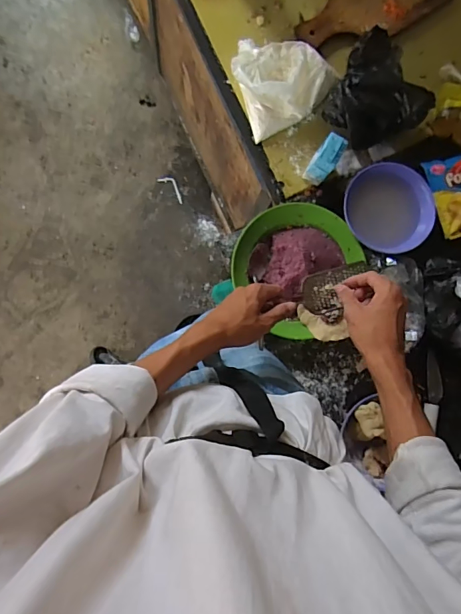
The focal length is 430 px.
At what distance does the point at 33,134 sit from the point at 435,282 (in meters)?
1.316

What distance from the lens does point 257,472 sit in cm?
34.4

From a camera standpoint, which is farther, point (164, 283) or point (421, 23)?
point (164, 283)

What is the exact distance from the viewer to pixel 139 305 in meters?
1.431

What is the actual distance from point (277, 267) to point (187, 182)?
884 mm

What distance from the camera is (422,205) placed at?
0.700 m

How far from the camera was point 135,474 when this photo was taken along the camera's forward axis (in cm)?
33.6

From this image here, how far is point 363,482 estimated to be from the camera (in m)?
0.375

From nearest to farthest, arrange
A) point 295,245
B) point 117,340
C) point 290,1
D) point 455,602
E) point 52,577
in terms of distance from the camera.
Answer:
point 52,577, point 455,602, point 295,245, point 290,1, point 117,340

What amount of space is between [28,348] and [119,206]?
54.7cm

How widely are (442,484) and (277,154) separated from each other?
55.9 centimetres

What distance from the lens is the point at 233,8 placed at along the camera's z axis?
0.772 metres

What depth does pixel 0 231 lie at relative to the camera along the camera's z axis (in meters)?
1.398

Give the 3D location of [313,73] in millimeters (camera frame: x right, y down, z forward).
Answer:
(139, -389, 714)

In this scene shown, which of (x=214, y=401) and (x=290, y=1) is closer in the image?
(x=214, y=401)

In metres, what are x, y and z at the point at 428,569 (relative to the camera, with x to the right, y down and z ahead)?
(0.132, 0.175, 0.289)

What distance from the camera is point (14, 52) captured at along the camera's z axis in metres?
1.445

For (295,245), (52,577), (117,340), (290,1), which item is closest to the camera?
(52,577)

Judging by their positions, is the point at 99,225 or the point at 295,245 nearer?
the point at 295,245

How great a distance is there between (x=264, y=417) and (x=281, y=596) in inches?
7.90

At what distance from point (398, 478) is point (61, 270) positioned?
1239 mm

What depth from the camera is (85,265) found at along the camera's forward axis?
1410mm

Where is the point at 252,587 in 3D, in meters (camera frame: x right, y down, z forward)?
(0.012, 0.145, 0.224)
